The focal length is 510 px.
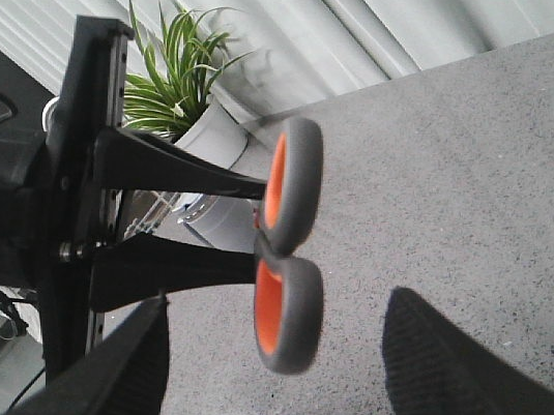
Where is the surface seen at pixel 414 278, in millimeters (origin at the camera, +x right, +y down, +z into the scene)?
(134, 69, 495)

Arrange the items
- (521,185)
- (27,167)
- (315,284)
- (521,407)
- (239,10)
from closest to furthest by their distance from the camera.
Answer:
(521,407) < (315,284) < (27,167) < (521,185) < (239,10)

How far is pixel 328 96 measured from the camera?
100.5 cm

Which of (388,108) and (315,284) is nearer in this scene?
(315,284)

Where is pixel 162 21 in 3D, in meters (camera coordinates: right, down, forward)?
(-0.240, -0.389, 1.052)

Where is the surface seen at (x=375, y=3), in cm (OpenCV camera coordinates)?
(14.1, -29.2, 72.2)

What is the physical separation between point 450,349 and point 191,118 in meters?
1.100

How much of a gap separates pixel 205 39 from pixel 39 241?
938 mm

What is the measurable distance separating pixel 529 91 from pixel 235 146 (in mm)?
692

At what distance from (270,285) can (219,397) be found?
480 millimetres

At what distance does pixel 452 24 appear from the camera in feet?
2.266

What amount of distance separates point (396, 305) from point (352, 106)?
2.699 ft

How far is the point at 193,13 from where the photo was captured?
3.337 ft

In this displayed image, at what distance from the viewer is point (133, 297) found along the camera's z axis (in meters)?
0.228

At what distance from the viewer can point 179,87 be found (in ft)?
3.624

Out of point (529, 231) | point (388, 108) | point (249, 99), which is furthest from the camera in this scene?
point (249, 99)

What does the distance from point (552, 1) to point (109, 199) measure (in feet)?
1.868

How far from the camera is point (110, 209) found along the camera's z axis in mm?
230

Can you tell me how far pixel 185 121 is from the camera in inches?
44.94

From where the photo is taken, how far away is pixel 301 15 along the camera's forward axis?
32.63 inches

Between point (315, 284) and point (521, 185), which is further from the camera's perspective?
point (521, 185)

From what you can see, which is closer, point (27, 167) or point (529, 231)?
point (27, 167)

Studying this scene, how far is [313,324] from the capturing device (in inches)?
5.61
